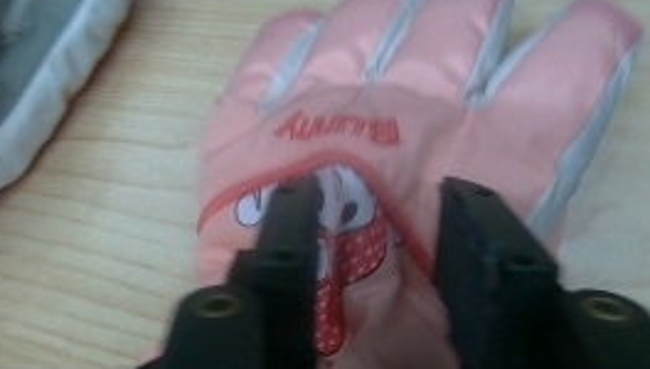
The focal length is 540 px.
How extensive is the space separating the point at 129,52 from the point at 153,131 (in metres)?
0.038

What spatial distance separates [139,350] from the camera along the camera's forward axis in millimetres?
155

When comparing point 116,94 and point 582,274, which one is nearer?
point 582,274

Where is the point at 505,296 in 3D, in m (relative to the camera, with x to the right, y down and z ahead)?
(0.025, 0.015, 0.072)

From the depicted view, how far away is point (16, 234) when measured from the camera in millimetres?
175

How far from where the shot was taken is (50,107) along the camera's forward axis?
0.176m

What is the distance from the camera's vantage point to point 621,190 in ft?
0.530

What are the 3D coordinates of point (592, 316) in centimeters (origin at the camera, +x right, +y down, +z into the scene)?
(3.4, 1.7, 6.7)

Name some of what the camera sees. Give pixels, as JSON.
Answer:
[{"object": "pink glove", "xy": [385, 210]}]

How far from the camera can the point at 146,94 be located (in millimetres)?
194

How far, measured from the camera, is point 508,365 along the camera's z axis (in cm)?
7.5

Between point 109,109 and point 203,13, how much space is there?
5.2 cm

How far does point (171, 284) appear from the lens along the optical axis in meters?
0.162

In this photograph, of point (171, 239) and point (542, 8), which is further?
point (542, 8)

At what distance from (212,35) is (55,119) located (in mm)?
63

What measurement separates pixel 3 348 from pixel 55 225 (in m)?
0.040

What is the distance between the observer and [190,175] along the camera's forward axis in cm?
17.8

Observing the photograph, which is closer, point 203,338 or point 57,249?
point 203,338
